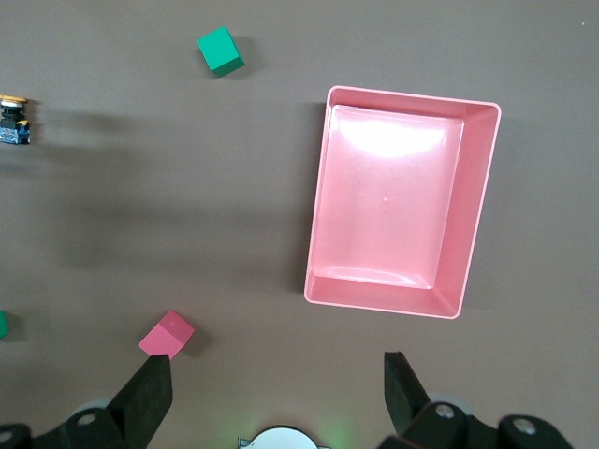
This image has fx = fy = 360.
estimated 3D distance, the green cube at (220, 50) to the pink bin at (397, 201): 0.37 meters
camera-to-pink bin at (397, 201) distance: 0.62 meters
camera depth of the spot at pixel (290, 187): 0.63 meters
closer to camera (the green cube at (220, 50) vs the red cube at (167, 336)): the green cube
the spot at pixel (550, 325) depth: 0.65 meters
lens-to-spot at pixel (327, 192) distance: 0.62 meters
